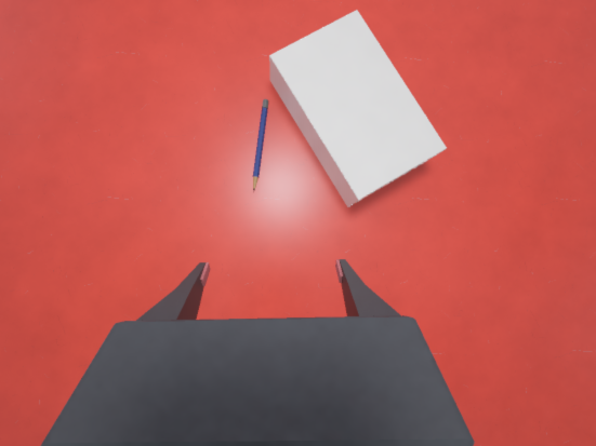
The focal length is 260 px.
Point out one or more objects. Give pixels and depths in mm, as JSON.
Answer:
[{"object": "pencil", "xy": [260, 142], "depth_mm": 361}, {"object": "box", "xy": [353, 107], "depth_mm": 337}]

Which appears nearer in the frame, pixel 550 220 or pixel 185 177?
pixel 185 177

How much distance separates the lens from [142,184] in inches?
13.59

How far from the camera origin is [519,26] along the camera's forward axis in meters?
0.434

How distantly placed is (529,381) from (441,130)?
1.192 feet

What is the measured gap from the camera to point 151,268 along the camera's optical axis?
33.1 cm

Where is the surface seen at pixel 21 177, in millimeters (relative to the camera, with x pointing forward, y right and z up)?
(330, -374, 60)

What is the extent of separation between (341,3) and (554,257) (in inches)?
18.78

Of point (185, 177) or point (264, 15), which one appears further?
point (264, 15)

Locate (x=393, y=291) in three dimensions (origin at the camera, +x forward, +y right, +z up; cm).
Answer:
(35.9, 12.5, -9.3)

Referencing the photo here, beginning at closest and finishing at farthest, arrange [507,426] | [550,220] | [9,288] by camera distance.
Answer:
[9,288], [507,426], [550,220]

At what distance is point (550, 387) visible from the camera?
0.362 m

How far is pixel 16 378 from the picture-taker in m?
0.297

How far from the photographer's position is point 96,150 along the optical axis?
345mm

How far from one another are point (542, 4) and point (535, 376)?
0.548m

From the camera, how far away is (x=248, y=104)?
375 mm

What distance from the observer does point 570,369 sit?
368 mm

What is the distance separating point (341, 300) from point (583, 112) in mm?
456
